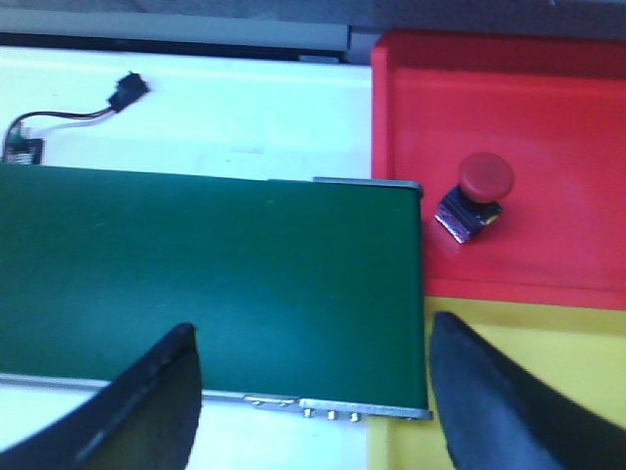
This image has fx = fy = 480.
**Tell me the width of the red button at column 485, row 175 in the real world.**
Around 0.037 m across.

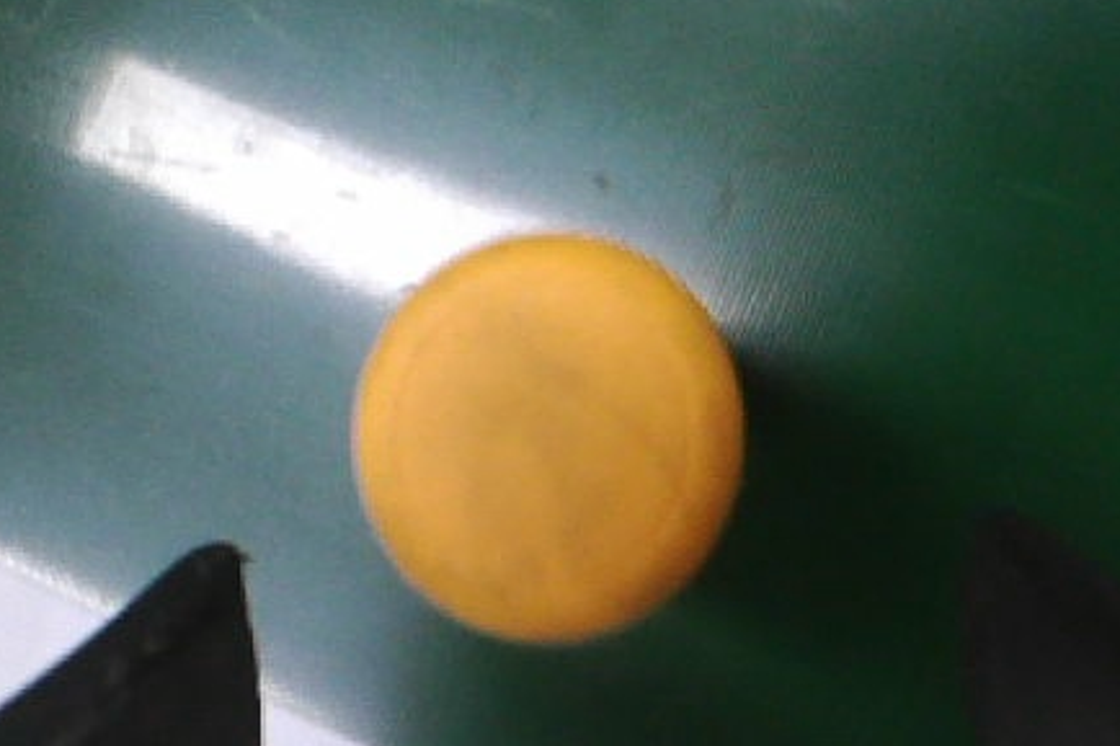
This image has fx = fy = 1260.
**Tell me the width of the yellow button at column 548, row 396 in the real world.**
Around 0.038 m across.

